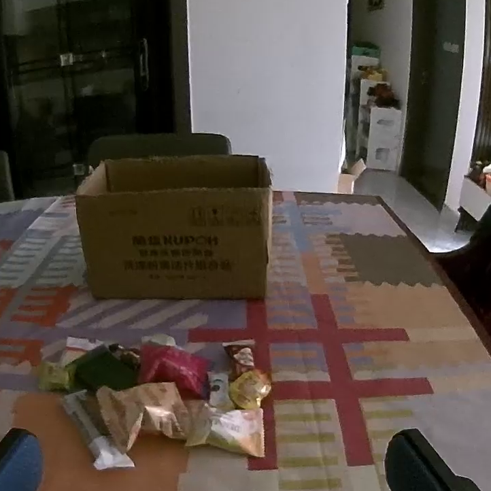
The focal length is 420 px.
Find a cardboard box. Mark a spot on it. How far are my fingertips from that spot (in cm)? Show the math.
Where the fingertips would meet: at (218, 422), depth ≈ 12.9 cm
Cardboard box: at (164, 227), depth ≈ 48.5 cm
Ahead = object depth − fingertip depth = 48.5 − 12.9 = 35.6 cm
Right of the fingertips ≈ -5.9 cm
Down from the fingertips ≈ -13.0 cm
Total distance = √(ahead² + right² + down²) = √(35.6² + (-5.9)² + (-13.0)²) = 38.4 cm
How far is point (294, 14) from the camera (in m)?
1.27
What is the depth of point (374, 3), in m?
3.19
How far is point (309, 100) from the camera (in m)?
1.47
